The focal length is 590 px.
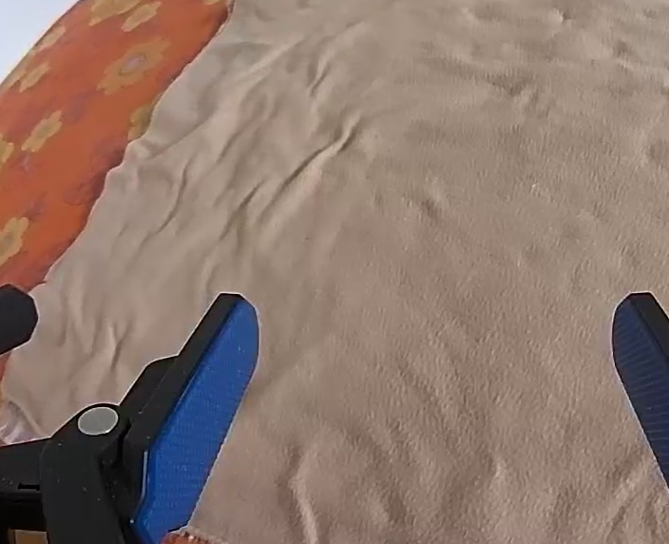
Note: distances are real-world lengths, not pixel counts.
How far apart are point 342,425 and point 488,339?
86 mm

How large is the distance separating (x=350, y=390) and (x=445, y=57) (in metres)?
0.26

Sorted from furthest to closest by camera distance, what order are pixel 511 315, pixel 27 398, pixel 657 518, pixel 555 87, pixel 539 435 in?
pixel 27 398
pixel 555 87
pixel 511 315
pixel 539 435
pixel 657 518

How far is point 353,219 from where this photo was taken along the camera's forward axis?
0.36 meters

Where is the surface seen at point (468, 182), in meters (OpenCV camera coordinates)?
(0.082, -0.054, 0.346)

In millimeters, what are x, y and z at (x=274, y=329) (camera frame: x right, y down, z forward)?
(-35, 34, 340)

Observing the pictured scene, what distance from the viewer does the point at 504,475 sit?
0.820 ft

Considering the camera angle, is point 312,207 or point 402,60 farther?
point 402,60

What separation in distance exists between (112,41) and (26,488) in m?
0.77

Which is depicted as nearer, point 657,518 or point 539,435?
point 657,518

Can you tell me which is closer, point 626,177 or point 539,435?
point 539,435

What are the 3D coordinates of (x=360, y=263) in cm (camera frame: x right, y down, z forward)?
(1.5, -0.5, 34.3)

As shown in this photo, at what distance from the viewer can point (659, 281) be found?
266 millimetres

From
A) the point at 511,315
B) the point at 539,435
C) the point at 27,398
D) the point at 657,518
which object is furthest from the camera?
the point at 27,398

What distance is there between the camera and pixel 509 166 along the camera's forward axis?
340 mm

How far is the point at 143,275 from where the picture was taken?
0.40m

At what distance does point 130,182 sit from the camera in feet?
1.56

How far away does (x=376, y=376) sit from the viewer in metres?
0.30

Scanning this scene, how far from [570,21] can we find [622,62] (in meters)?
0.07

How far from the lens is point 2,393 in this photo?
40.9cm

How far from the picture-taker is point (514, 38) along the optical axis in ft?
1.32

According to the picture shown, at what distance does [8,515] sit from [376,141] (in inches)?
13.70

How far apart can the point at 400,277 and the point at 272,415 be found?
0.10 m
